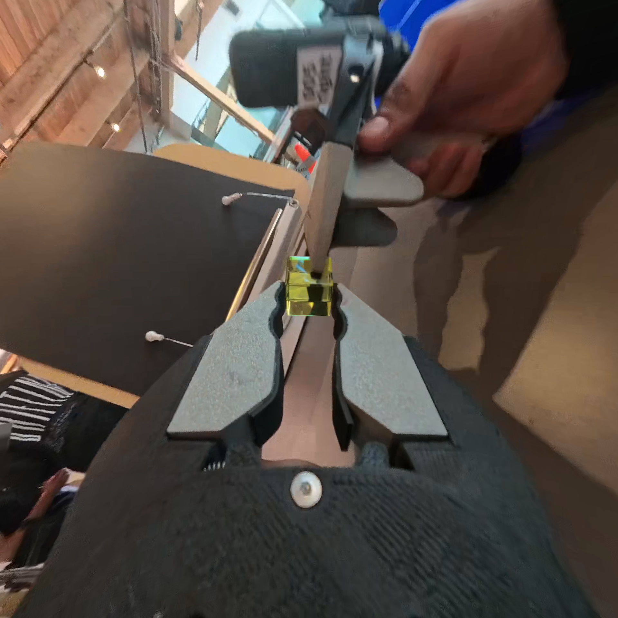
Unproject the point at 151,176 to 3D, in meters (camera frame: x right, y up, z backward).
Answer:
(-0.212, 0.179, -0.349)

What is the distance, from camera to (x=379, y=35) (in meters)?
0.173

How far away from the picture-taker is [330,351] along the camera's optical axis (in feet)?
0.909

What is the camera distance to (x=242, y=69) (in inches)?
7.06

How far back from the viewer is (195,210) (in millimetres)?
328

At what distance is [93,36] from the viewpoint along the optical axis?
3257 mm

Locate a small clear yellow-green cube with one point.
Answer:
[301, 296]

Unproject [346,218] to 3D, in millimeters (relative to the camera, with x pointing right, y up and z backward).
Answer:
(26, 63, -182)

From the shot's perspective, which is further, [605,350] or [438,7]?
[438,7]

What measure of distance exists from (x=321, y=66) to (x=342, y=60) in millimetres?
66

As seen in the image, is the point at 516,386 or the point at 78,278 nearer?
the point at 516,386

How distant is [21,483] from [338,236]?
1.662m

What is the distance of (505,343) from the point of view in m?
0.141

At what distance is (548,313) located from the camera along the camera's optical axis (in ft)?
0.430

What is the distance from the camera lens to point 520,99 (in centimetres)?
15.1

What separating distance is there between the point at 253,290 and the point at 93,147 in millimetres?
351

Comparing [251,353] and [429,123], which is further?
[429,123]
